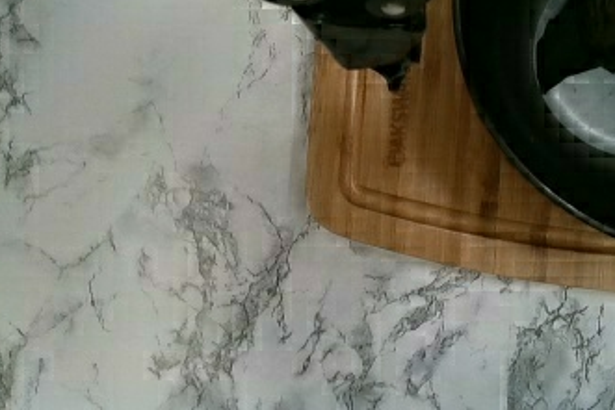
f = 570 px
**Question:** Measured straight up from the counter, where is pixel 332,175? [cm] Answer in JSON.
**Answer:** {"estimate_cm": 2.0}

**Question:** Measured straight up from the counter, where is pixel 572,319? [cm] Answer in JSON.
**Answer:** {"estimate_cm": 0.0}

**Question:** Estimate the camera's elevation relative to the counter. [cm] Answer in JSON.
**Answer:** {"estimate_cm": 27.3}

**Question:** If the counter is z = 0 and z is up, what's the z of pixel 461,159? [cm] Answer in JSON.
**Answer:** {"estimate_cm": 1.9}

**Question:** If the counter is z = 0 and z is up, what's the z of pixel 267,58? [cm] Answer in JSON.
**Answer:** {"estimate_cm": 0.0}

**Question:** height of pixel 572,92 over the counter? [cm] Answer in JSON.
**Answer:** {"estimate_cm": 2.0}

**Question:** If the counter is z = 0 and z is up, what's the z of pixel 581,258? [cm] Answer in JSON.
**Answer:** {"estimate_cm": 1.8}

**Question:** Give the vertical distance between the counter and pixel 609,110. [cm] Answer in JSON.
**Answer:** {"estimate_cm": 1.9}

